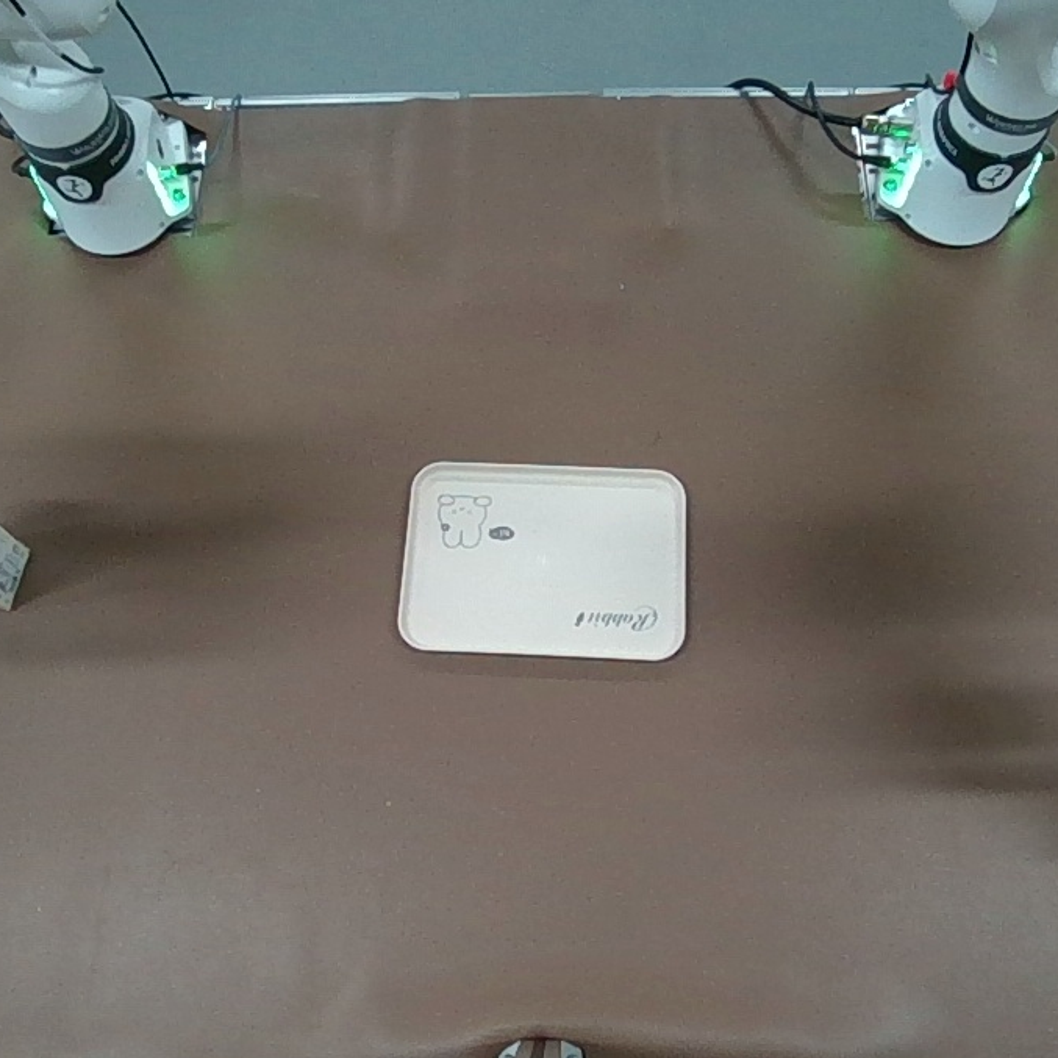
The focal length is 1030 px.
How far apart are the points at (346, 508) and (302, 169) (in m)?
0.480
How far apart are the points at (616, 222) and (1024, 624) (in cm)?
66.9
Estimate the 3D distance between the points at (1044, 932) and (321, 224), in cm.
113.0
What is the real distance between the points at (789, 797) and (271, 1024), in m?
0.547
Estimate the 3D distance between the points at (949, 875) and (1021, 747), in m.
0.154
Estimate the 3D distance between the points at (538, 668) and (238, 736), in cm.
32.0
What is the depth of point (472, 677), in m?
1.087
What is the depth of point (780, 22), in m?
2.437
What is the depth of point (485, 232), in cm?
127.8
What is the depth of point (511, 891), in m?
1.013
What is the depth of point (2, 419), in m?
1.209
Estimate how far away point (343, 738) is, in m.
1.067
